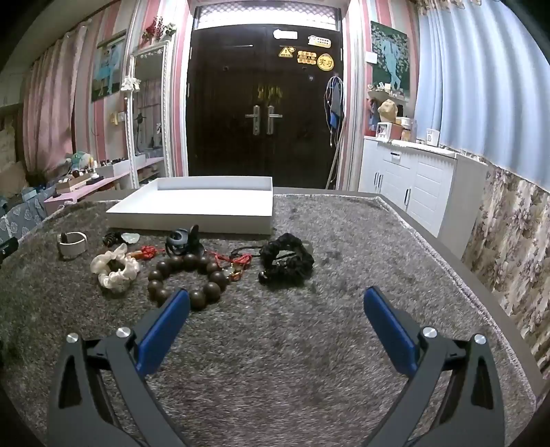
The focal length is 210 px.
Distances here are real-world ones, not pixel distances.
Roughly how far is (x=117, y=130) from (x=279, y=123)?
1515 mm

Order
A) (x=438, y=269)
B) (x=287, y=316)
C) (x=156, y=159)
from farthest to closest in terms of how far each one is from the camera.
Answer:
1. (x=156, y=159)
2. (x=438, y=269)
3. (x=287, y=316)

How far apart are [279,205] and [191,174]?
1760 millimetres

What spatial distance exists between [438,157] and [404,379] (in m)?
0.995

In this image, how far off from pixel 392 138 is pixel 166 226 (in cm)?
147.3

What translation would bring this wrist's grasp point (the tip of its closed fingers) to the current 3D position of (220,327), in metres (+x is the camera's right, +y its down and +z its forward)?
(-0.053, 0.060, 0.050)

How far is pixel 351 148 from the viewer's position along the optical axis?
64.31 inches

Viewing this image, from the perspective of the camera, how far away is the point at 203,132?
175.8 centimetres

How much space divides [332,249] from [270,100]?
5.846 feet

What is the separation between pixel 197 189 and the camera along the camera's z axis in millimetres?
538

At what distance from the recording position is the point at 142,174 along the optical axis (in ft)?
6.057

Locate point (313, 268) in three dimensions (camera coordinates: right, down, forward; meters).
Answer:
(0.049, 0.055, 0.269)

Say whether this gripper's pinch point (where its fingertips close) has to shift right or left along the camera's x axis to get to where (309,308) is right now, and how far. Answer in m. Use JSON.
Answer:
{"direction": "right", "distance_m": 0.035}

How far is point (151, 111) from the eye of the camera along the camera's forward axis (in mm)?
1413

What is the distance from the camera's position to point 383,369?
0.439ft

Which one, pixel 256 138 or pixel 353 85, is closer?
pixel 353 85

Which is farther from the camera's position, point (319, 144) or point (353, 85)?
point (319, 144)

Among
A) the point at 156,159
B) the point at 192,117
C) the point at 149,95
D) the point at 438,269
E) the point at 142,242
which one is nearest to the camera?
the point at 438,269

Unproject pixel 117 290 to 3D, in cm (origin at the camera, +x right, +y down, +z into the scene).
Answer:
(-19.6, 7.9, 20.0)

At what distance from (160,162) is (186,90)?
37.56 inches

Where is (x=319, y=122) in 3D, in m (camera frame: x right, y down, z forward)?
(0.405, -0.955, 1.753)

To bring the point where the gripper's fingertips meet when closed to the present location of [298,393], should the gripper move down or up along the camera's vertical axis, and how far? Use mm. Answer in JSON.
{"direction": "down", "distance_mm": 90}

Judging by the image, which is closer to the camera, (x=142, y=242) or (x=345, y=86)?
(x=142, y=242)

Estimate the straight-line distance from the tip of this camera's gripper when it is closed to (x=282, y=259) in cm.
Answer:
13.5

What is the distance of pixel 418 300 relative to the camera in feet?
0.674

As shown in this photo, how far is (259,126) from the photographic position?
1.761 meters

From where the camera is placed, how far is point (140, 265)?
0.819 ft
